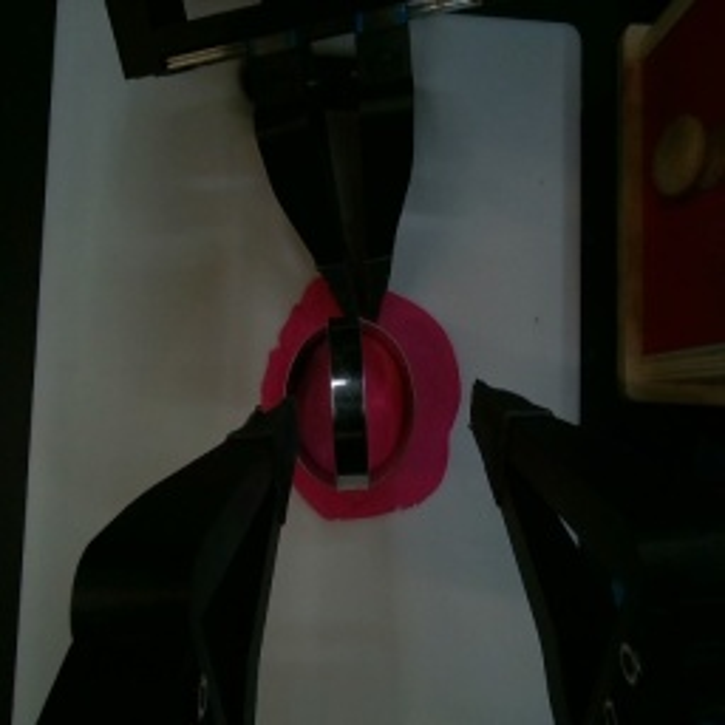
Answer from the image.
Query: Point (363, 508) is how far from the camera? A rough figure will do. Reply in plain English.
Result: Estimated at 212 millimetres.
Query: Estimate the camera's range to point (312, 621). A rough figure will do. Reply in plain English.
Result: Depth: 216 millimetres.
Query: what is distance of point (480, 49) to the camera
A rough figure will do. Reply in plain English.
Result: About 226 millimetres.
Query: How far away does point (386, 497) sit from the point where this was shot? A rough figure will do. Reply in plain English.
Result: The camera is 212 millimetres from point (386, 497).
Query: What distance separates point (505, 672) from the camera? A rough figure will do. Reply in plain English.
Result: The depth is 217 millimetres.
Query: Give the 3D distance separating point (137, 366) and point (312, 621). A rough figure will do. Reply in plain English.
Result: approx 127 millimetres
